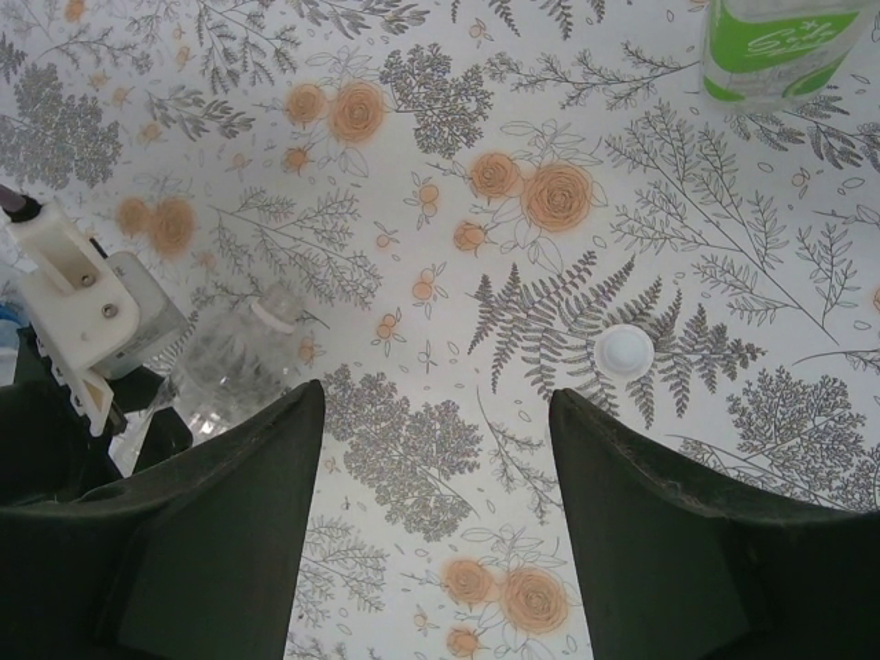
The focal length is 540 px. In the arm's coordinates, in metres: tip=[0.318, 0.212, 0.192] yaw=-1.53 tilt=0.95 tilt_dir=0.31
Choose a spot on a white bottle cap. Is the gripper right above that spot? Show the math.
White bottle cap: at (622, 352)
Going straight down, the gripper lands at: (547, 370)
Offset right in the image ≈ 0.041 m
Offset up in the image ≈ 0.010 m
Image right, in the arm's axes = (cos(yaw), sin(yaw)) = (cos(-1.53), sin(-1.53)) = (0.041, -0.999)
Image up, in the arm's axes = (-sin(yaw), cos(yaw)) = (0.999, 0.041)
Move = offset right · image right + offset up · image up = 0.041 · (0.041, -0.999) + 0.010 · (0.999, 0.041) = (0.012, -0.041) m
Goal = tip + move = (0.318, 0.212) + (0.012, -0.041) = (0.330, 0.171) m
Length of the move = √(0.012² + (-0.041)²) = 0.043 m
Lined up (within 0.02 m)? 0.043 ≥ 0.02, so no
